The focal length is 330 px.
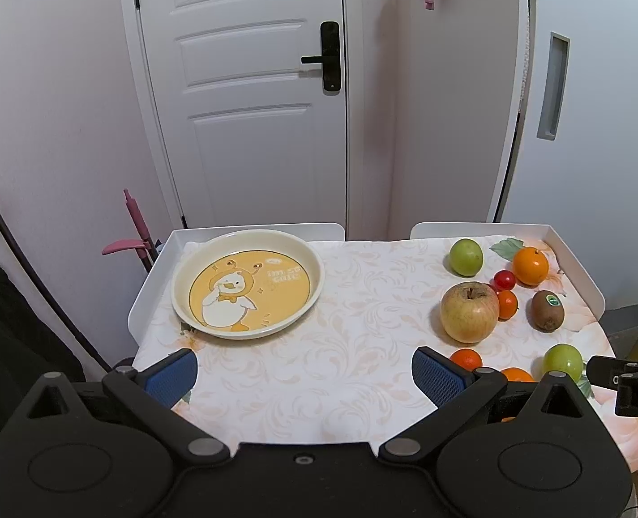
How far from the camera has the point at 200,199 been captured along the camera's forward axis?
55.92 inches

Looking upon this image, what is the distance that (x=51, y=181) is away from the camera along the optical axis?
65.7 cm

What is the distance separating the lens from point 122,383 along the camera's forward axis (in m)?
0.080

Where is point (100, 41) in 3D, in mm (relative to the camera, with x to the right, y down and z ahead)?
(-717, -746, 761)

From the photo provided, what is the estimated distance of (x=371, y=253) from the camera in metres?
0.496

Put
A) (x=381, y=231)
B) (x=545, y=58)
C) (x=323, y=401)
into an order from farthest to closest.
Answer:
(x=381, y=231)
(x=545, y=58)
(x=323, y=401)

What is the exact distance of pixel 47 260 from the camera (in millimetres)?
651

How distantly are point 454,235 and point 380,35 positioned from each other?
0.916 metres

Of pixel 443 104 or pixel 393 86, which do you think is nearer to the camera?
pixel 443 104

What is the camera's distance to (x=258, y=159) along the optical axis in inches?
51.74

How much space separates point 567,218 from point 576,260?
226mm

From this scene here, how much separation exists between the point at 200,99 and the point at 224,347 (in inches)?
43.83

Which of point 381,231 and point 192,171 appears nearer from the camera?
point 192,171

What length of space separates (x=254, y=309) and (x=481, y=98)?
1.821 ft

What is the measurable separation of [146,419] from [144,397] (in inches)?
0.45

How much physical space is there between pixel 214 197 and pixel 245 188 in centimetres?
15.0

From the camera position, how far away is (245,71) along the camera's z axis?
1082mm

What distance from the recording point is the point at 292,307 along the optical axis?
0.410m

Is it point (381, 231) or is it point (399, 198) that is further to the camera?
point (381, 231)

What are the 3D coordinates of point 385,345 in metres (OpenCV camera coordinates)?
(0.076, 0.098, 0.368)

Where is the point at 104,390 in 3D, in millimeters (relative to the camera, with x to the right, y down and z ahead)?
(-64, 38, 79)

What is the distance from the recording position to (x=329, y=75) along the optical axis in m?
1.092

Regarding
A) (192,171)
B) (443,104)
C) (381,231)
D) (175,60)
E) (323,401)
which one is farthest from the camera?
(381,231)
